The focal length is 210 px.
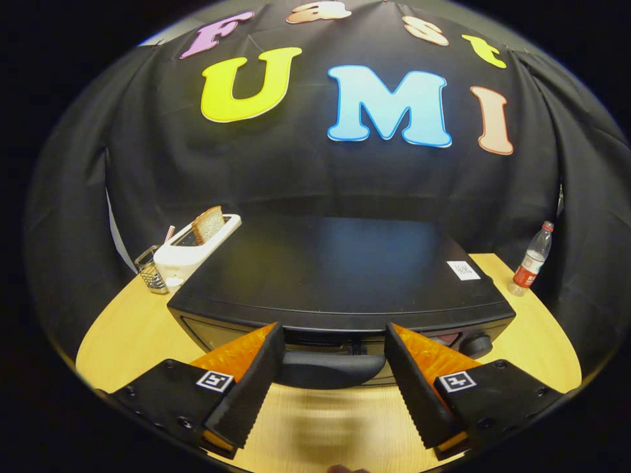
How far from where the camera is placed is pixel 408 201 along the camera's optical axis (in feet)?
1.817

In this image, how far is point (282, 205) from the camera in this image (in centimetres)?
58.0

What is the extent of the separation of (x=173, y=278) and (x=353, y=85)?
25.54 inches

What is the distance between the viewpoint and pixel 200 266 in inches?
8.01

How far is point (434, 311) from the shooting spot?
136mm

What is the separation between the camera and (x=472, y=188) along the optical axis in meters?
0.514

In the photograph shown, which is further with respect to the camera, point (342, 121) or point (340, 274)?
point (342, 121)

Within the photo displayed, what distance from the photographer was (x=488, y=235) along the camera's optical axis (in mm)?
578

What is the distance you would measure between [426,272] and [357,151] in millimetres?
438

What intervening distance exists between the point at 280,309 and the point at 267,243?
0.123 metres

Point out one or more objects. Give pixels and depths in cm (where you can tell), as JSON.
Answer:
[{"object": "small wire basket", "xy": [150, 269]}, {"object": "black toaster oven", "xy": [334, 276], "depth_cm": 18.7}, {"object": "red label", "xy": [530, 267]}, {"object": "control knob", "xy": [476, 345], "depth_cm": 12.3}, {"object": "table", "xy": [124, 336]}, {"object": "white toaster", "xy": [192, 248], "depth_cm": 30.7}]

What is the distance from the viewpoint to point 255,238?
269mm

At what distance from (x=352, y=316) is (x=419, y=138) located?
0.562 metres

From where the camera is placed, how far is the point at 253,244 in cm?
25.3

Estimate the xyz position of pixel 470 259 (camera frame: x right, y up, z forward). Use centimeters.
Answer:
(18.4, -3.1, 20.3)

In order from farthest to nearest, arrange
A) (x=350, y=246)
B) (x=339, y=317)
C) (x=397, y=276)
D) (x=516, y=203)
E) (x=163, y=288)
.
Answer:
(x=516, y=203) → (x=163, y=288) → (x=350, y=246) → (x=397, y=276) → (x=339, y=317)

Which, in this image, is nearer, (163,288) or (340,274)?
(340,274)

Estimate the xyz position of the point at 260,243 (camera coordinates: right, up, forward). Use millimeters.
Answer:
(-68, -9, 254)
